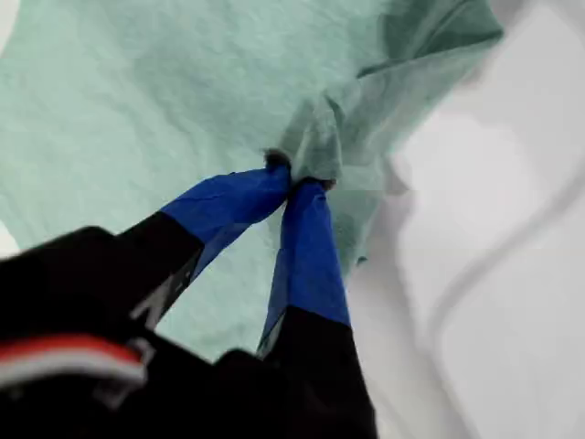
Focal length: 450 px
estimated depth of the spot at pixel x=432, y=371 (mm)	254
